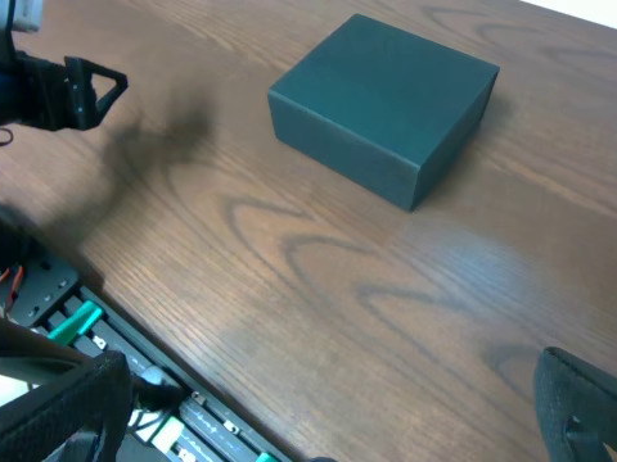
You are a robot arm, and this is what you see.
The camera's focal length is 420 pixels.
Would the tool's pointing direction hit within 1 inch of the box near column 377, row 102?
no

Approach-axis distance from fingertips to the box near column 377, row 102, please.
about 39.7 centimetres

